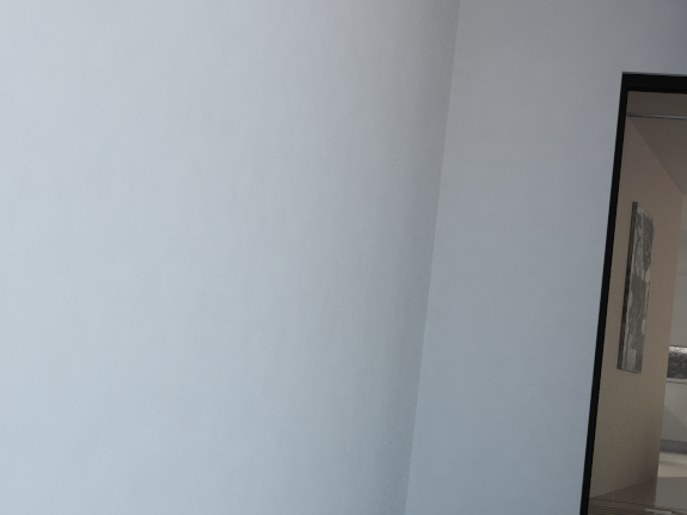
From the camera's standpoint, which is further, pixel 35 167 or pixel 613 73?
pixel 613 73

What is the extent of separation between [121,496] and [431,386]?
2.60 meters

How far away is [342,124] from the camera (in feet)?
11.1

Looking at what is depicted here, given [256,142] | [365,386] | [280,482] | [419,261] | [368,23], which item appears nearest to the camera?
[256,142]

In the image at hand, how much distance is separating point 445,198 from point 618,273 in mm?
2541

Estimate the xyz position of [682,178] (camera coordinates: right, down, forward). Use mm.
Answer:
(2778, -654, 8404)

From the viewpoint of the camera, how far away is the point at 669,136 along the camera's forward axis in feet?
23.5

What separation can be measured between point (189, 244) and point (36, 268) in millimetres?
573

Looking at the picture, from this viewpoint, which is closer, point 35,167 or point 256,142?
point 35,167

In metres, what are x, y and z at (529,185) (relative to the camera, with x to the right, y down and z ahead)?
(0.83, -0.32, 4.64)

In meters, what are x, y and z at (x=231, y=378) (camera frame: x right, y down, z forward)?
(-0.28, 0.30, 2.69)

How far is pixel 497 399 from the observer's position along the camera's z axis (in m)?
4.56

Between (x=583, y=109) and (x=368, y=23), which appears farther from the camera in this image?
(x=583, y=109)

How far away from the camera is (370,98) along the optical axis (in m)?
3.64

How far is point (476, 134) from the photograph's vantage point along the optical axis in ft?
15.6

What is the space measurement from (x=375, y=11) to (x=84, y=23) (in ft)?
5.92

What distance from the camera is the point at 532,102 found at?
4.69 meters

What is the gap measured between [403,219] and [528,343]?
0.86 m

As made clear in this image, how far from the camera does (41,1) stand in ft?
6.02

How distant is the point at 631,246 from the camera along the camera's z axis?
23.3ft

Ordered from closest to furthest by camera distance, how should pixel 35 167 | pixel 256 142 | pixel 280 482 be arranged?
pixel 35 167, pixel 256 142, pixel 280 482

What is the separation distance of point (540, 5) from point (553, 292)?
4.27 feet

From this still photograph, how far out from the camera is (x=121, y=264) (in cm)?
214
